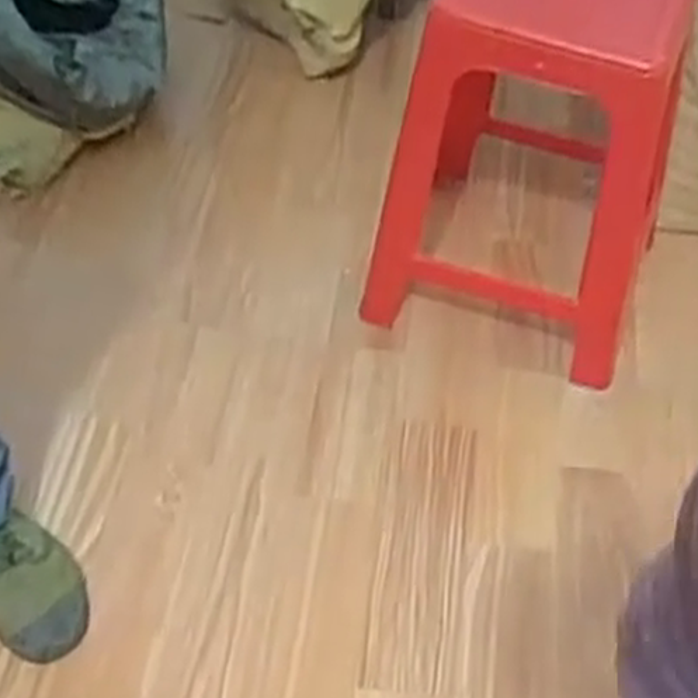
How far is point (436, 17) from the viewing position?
1.212m

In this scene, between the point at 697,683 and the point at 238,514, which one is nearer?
the point at 697,683

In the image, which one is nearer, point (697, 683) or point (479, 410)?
point (697, 683)

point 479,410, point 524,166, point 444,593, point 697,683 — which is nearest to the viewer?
point 697,683

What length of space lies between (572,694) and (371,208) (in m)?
0.981

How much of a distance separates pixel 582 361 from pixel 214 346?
0.490 m

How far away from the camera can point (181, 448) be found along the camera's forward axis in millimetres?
1323

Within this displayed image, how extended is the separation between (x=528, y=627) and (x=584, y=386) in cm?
41.4

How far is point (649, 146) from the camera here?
1.335m

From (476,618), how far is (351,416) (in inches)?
13.65

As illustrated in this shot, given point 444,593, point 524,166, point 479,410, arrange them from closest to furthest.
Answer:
point 444,593, point 479,410, point 524,166

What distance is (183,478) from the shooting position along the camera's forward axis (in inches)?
51.61

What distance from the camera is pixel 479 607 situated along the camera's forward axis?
120.2cm

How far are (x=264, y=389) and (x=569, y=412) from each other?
396 mm

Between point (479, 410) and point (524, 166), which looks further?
point (524, 166)

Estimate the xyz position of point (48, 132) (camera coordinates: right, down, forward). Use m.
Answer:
(-0.431, -0.308, 1.706)

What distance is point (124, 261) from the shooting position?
1.631 m

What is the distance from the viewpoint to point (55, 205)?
163.8 cm

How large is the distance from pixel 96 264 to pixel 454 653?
0.795m

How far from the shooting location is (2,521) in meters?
1.150

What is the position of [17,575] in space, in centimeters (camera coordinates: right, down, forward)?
(-34.0, 23.6, 116.7)

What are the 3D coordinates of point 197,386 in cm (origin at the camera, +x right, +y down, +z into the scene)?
(-18.4, 5.0, 139.1)

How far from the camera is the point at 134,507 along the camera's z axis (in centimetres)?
127.6
